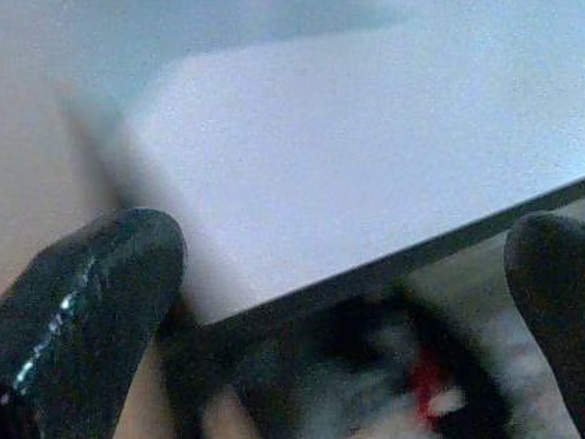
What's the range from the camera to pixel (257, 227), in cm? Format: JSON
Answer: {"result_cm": 27.4}
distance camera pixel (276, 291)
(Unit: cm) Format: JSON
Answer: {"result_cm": 23.9}
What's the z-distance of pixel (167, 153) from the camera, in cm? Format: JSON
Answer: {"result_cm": 32.4}
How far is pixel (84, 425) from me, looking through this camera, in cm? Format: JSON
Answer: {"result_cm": 7.1}
